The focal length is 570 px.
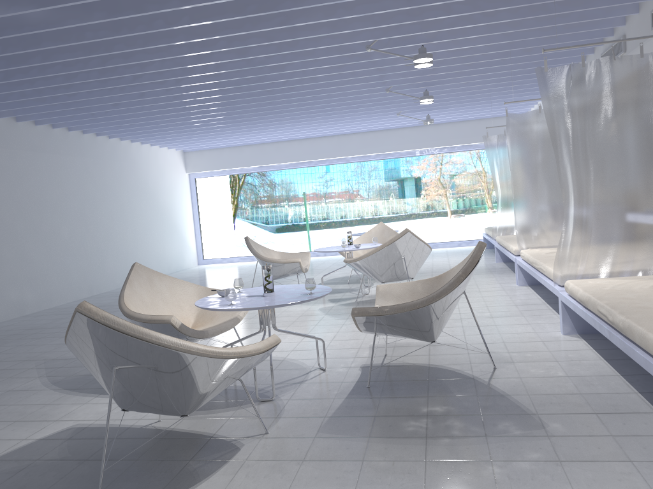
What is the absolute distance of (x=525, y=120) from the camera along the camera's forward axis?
19.7ft

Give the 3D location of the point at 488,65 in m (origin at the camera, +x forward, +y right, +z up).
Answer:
(6.44, 1.84, 2.04)

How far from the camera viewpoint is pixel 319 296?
3191mm

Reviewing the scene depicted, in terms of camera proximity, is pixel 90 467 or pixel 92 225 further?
pixel 92 225

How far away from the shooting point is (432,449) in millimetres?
2329

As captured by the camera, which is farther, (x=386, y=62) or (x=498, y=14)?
(x=386, y=62)

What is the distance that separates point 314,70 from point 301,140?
5.46 m

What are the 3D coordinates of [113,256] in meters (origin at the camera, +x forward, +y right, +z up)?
(9.16, -3.46, -0.19)

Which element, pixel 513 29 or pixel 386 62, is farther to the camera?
pixel 386 62

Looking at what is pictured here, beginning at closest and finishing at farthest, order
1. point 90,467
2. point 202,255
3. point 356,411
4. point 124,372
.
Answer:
point 124,372 < point 90,467 < point 356,411 < point 202,255

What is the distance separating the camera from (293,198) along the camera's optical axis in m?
13.5

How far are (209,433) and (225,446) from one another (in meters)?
0.20

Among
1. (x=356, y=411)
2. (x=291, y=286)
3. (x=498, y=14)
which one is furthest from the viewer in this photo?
(x=498, y=14)

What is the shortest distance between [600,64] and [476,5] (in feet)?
3.73

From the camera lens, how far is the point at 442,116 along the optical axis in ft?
33.8

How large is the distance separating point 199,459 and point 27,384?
209 centimetres

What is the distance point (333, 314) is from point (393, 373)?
2.03m

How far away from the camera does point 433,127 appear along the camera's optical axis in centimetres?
1105

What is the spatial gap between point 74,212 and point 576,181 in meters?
6.95

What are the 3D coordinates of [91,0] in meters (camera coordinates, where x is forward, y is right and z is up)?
(3.55, -1.48, 1.54)

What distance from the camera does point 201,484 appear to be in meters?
2.21

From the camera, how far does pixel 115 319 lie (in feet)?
7.03

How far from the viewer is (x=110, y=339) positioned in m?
2.16
